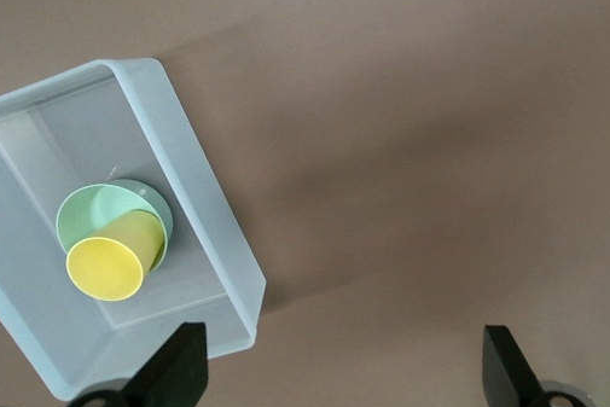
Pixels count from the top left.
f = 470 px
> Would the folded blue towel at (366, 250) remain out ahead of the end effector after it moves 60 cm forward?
This photo doesn't show any folded blue towel.
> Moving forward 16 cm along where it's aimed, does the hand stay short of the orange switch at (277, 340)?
I can't tell, because I don't see any orange switch.
> How far is the cup at (105, 268) displaced sideways from the gripper fingers? Reply in plain English.
Roughly 26.7 cm to the left.
